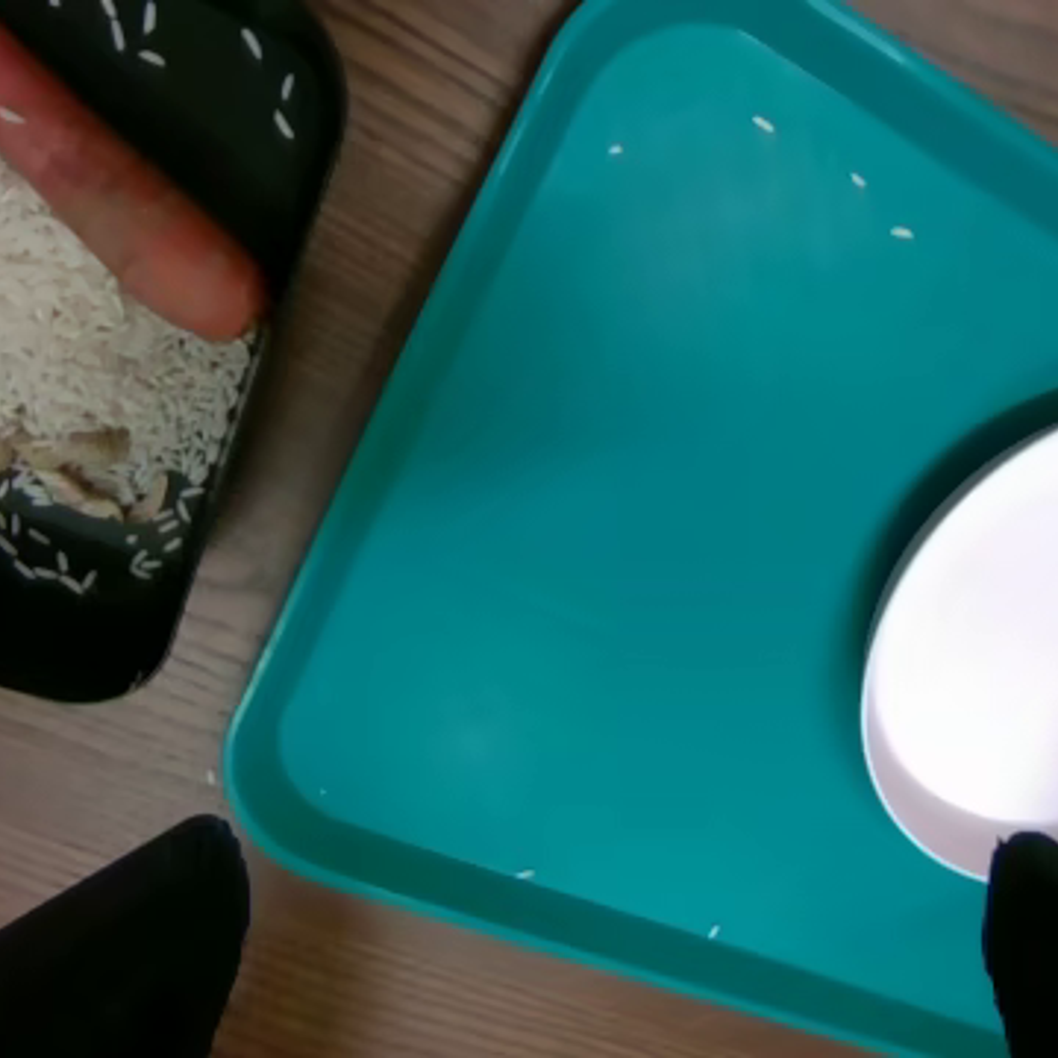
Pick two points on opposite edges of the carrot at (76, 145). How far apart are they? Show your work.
Physical size ≈ 2.1 cm
Edge pixels: (37, 186), (101, 121)
Apparent size = √((101 − 37)² + (186 − 121)²) = 91 px
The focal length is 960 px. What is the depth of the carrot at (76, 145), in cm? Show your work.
Depth = focal length × physical size / apparent size = 960 × 2.1 / 91 = 22.2 cm
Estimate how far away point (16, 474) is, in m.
0.262
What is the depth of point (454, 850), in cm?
33.6
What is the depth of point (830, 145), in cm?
26.5
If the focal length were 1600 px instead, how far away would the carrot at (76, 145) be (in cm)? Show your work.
Depth = focal length × physical size / apparent size = 1600 × 2.1 / 91 = 36.9 cm
